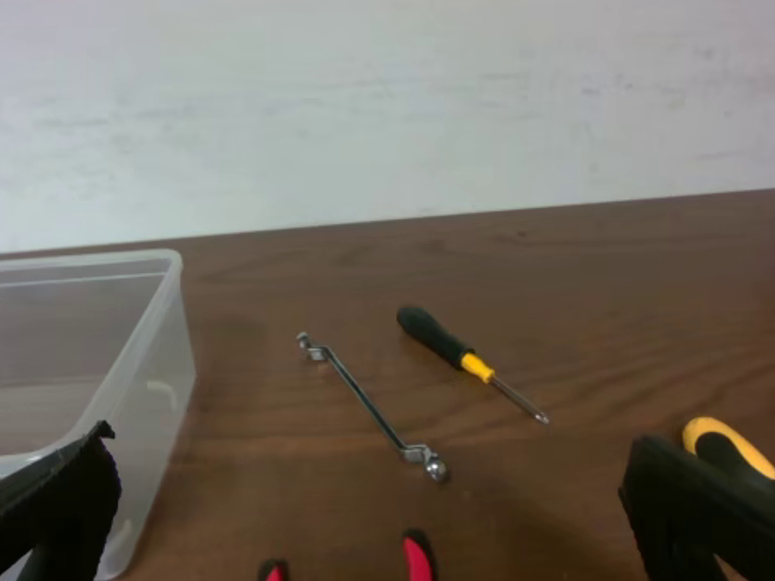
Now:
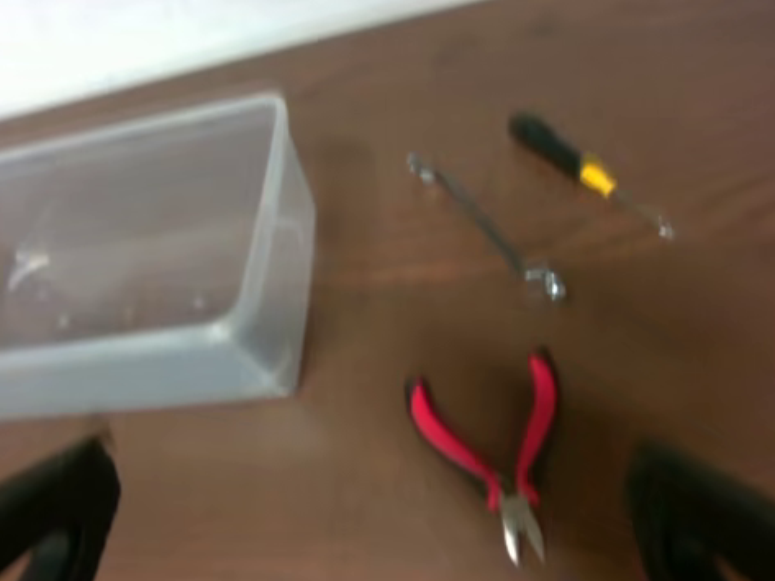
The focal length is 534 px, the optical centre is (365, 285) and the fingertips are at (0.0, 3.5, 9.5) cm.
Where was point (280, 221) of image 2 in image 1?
[150, 368]
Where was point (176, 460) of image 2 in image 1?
out of view
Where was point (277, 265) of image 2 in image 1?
[137, 427]
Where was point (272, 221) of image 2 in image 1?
[138, 358]
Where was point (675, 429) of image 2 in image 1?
out of view
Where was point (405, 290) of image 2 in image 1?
[277, 463]
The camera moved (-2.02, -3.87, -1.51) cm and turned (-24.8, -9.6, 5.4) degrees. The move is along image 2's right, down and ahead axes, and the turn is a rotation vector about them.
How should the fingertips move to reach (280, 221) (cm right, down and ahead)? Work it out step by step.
Same point in image 1: (150, 368)
Lens distortion: small
Without the rotation = (150, 368) rotated by (24.8, 9.6, -5.4) degrees = (244, 149)
Shift in y = 149 − 221 = -72 px
Pixels from centre = 149 − 285 = -136 px
Depth = (focal length × move down − pixels from centre × move ahead) ÷ shift = (534 × (-3.87) − (-136) × (-1.51)) ÷ (-72) = (-2066.58 − 205.36) ÷ (-72) = -2271.94 ÷ (-72) = 31.6 cm
Right of the camera = (x − centre x) × depth ÷ focal length = (280 − 365) × 31.6 ÷ 534 = -5.0 cm
Down from the camera = (y − centre y) × depth ÷ focal length = (221 − 285) × 31.6 ÷ 534 = -3.8 cm
From the fingertips = (right, down, depth) − fingertips = (-5.0, -3.8, 31.6) − (0.0, 3.5, 9.5) = (-5.0, -7.3, 22.1) cm
Between the fingers? no
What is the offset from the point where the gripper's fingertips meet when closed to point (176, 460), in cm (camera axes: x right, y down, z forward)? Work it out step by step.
Same point in image 1: out of view, so can't triangulate
Depth by eye ≈ 32.1 cm
Right of the camera ≈ -11.5 cm
Down from the camera ≈ 10.6 cm
From the fingertips = (right, down, depth) − fingertips = (-11.5, 10.6, 32.1) − (0.0, 3.5, 9.5) = (-11.5, 7.1, 22.6) cm
Between the fingers? no
